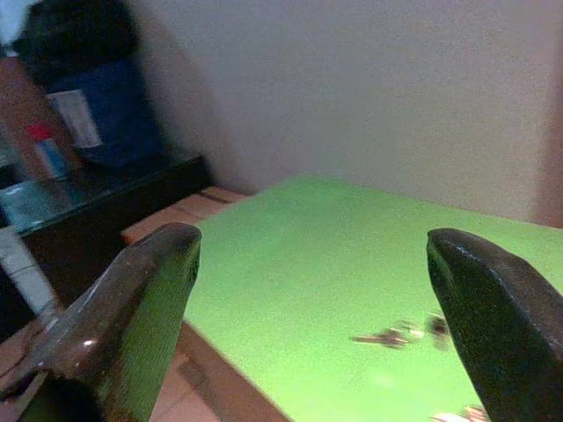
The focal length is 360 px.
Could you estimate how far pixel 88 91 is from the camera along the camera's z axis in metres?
1.011

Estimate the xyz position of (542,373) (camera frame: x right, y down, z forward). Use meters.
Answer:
(0.043, 0.027, 0.060)

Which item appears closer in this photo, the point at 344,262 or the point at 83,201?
the point at 344,262

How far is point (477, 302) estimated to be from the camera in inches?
3.10

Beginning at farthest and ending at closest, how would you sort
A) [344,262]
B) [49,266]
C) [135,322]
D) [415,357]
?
1. [49,266]
2. [344,262]
3. [415,357]
4. [135,322]

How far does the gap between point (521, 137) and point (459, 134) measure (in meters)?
0.083

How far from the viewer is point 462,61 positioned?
19.61 inches

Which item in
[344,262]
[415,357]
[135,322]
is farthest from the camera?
[344,262]

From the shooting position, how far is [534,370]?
0.204ft

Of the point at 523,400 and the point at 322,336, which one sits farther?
the point at 322,336

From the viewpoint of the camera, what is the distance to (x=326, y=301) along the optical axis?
455 millimetres

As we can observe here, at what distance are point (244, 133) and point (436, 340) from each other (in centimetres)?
68.3

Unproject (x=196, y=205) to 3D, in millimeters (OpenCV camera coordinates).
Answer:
(-249, -20, 1007)

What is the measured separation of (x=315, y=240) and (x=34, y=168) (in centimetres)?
97.9

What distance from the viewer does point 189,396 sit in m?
0.932

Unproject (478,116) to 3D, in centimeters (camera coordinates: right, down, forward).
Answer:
(28.2, -14.1, 51.9)

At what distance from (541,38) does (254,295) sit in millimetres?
480

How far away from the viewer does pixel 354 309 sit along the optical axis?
0.436m

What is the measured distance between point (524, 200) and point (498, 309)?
0.557 metres

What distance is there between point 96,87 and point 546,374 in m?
1.188

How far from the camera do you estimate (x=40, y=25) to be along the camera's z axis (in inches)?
36.13

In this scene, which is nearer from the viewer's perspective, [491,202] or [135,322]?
[135,322]

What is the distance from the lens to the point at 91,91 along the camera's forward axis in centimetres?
101.5
